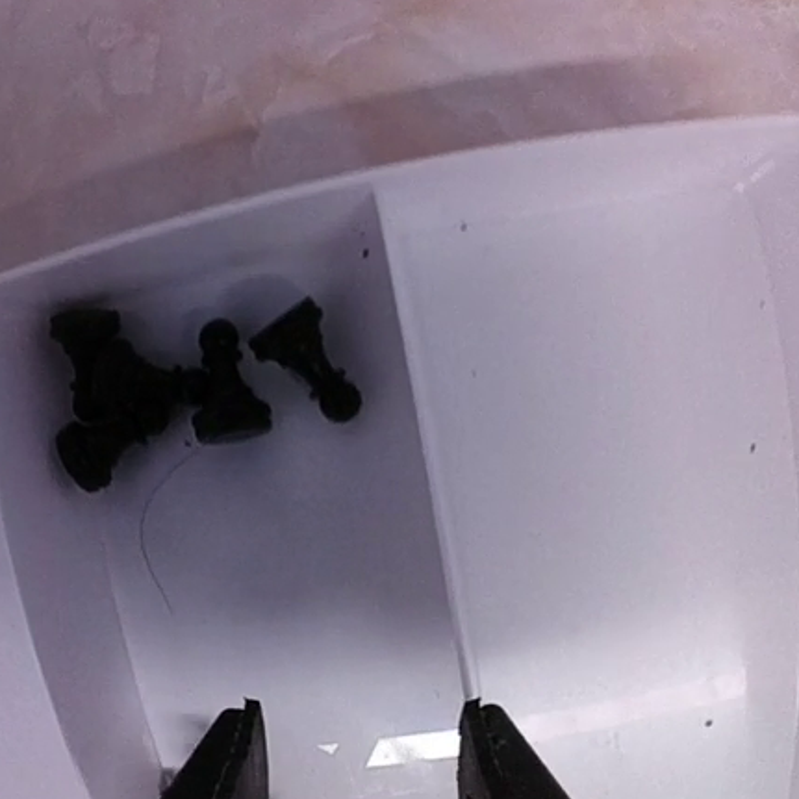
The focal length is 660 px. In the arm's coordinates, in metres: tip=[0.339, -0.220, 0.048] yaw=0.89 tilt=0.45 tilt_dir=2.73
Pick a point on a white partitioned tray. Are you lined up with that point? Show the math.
White partitioned tray: pixel (603, 512)
Going straight down, the gripper lands at: (382, 645)
Error right in the image ~ 0.046 m
Error up in the image ~ 0.029 m
Image right, in the arm's axes = (cos(yaw), sin(yaw)) = (cos(0.89), sin(0.89)) = (0.629, 0.777)
Image up, in the arm's axes = (-sin(yaw), cos(yaw)) = (-0.777, 0.629)
Move = error right * image right + error up * image up = 0.046 * (0.629, 0.777) + 0.029 * (-0.777, 0.629) = (0.006, 0.054) m
New position = tip + move = (0.339, -0.220) + (0.006, 0.054) = (0.345, -0.166) m
Length of the move = sqrt(0.006**2 + 0.054**2) = 0.054 m
Lined up (within 0.02 m)? 0.054 >= 0.02, so no
